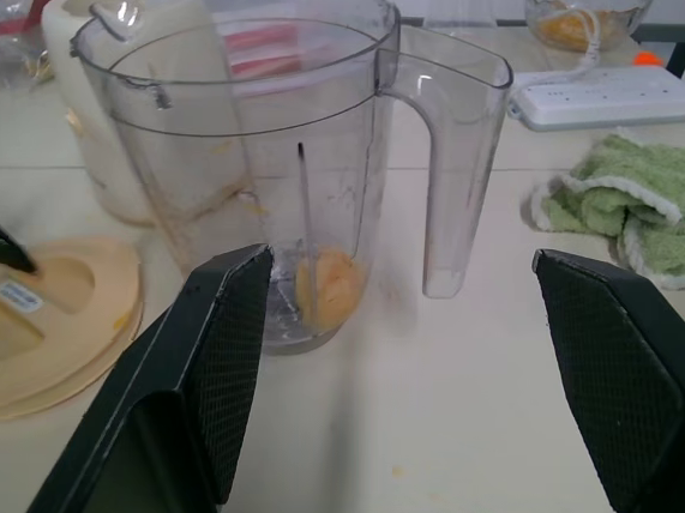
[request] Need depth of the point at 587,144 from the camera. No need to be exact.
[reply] Roughly 17 inches from the viewpoint.
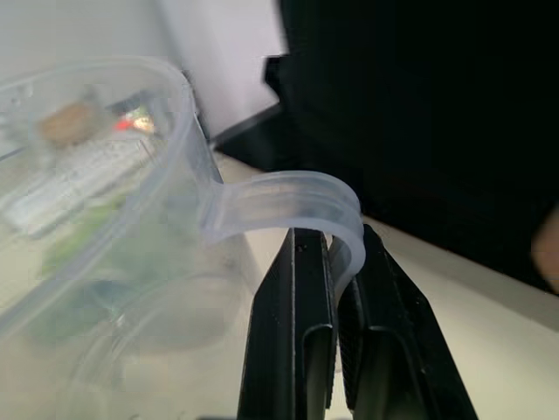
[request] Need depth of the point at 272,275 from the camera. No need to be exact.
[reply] Roughly 3 inches from the viewpoint.
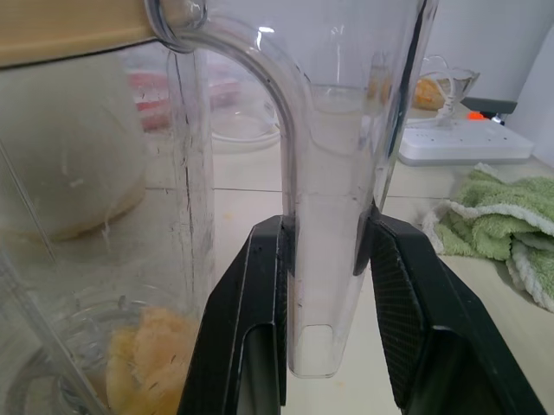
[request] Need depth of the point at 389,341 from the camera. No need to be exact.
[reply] Roughly 3 inches from the viewpoint.
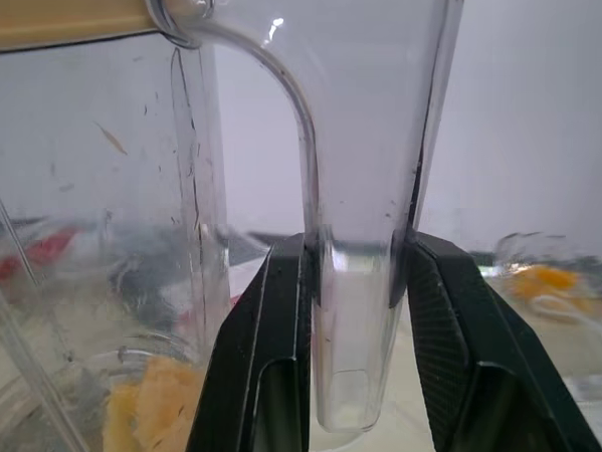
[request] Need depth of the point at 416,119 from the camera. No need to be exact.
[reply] Roughly 3 inches from the viewpoint.
